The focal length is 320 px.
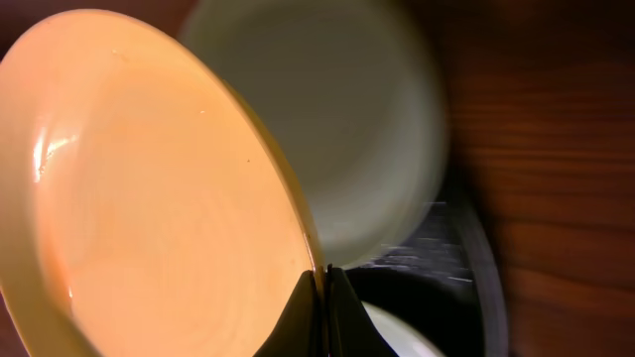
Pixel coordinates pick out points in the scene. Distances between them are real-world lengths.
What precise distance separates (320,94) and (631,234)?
0.186 metres

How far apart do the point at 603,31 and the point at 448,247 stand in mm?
134

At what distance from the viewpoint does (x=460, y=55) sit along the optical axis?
0.182 metres

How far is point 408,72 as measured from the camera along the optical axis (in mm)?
195

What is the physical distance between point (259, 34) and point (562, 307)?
0.844 ft

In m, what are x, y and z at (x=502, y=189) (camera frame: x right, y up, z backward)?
(0.106, -0.007, -0.181)

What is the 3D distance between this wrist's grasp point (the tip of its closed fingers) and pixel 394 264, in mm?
131

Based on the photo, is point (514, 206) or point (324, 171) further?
point (324, 171)

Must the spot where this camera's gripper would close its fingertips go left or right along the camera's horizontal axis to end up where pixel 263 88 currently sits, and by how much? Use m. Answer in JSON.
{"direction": "left", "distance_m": 0.038}

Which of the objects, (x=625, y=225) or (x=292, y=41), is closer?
(x=625, y=225)

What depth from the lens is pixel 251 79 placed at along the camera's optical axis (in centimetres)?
24.3

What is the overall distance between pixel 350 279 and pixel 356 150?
0.091 m

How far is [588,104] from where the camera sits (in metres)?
0.160

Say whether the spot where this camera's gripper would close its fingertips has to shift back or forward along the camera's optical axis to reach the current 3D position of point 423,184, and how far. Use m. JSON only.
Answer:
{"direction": "forward", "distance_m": 0.105}

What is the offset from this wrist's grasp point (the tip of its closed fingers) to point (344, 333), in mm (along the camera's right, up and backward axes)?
(6, 6, 35)

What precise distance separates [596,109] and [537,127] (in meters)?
0.026

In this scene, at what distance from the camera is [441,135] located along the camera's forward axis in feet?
0.629

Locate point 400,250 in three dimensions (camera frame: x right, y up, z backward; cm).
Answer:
(5.6, -4.8, -21.0)

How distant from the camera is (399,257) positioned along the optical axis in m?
0.211

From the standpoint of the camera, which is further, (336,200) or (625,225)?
(336,200)

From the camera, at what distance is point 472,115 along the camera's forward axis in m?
0.183

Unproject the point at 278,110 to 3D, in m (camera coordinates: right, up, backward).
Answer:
(-0.027, 0.049, -0.236)

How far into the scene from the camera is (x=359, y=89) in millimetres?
209

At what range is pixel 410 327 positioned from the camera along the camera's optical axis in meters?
0.206

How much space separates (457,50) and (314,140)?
0.104m
